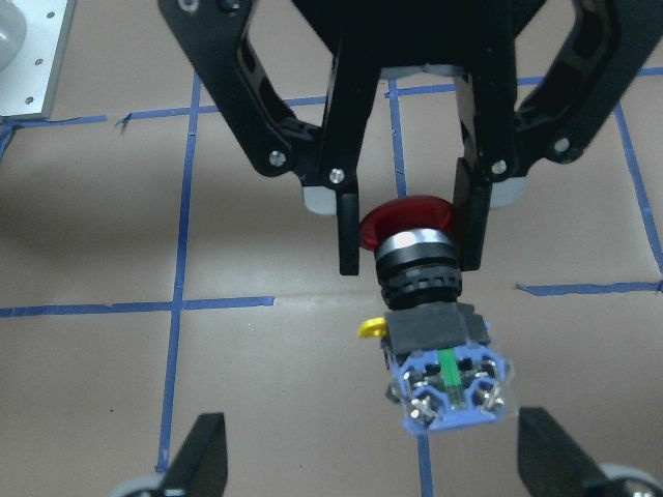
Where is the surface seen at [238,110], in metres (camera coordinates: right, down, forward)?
(-0.027, -0.040, 0.138)

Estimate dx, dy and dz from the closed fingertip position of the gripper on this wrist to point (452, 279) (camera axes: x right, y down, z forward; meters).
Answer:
(0.026, -0.048, -0.008)

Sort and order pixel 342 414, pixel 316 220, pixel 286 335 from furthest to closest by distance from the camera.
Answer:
pixel 316 220 → pixel 286 335 → pixel 342 414

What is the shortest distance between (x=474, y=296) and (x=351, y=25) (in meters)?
0.385

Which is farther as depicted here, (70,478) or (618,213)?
(618,213)

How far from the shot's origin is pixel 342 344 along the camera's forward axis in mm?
466

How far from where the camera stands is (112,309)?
19.85 inches

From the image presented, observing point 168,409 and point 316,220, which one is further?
point 316,220

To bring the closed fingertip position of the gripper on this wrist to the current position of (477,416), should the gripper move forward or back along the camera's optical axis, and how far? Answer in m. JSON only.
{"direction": "back", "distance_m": 0.031}

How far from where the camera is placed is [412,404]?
5.22 inches

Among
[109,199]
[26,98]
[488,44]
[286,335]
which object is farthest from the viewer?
[26,98]

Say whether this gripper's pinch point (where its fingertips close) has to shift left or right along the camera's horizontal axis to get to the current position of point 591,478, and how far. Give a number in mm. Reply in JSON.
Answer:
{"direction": "right", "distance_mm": 47}

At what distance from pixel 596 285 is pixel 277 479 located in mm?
349

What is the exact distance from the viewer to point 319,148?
14.8 centimetres

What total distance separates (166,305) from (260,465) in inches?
7.28

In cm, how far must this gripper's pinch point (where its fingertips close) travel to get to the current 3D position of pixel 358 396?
29.9

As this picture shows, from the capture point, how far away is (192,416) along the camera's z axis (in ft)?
1.504

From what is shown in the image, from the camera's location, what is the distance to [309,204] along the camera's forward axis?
15.9 cm

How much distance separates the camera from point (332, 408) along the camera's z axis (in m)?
0.448

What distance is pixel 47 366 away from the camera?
49.0 centimetres

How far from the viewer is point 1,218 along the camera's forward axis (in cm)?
55.7

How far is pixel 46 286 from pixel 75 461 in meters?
0.187

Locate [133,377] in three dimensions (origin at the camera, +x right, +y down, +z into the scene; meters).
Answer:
(-0.199, 0.128, 0.477)

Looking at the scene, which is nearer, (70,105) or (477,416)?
(477,416)

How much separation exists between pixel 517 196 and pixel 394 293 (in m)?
0.052

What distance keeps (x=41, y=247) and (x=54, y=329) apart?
99 mm

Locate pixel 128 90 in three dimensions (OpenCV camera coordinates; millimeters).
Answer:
(-256, -198, 602)
